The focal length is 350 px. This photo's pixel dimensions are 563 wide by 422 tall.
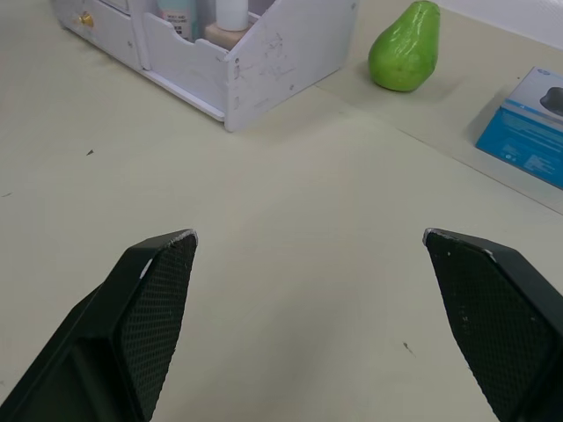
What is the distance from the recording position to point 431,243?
0.326 feet

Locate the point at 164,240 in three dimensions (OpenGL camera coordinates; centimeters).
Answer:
(-2.8, -0.8, -8.3)

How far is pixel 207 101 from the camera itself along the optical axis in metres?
0.300

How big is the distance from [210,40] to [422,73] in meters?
0.221

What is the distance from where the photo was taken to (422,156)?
0.313 meters

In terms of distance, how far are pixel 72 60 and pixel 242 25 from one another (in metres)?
0.213

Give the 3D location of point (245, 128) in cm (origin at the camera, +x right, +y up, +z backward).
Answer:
(-3.3, 7.2, -31.0)

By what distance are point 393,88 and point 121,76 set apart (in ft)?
0.929

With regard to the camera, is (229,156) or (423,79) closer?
(229,156)

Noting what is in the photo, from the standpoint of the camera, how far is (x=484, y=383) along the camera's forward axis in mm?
75

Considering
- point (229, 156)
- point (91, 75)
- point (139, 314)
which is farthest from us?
point (91, 75)

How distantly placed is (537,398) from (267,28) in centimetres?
27.4

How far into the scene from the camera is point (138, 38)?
307 mm

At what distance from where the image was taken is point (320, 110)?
13.53 inches

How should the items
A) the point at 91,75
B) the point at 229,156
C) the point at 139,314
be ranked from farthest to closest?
1. the point at 91,75
2. the point at 229,156
3. the point at 139,314

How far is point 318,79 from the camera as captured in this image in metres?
0.374

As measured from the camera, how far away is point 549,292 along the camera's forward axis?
64 mm

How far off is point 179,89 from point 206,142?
0.065 m

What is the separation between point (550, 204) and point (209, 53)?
1.010 feet

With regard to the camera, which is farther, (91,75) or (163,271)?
(91,75)

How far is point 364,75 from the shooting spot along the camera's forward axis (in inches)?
15.88

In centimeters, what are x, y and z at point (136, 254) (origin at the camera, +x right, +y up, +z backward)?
(-3.1, -1.0, -7.4)

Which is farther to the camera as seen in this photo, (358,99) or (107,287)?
(358,99)
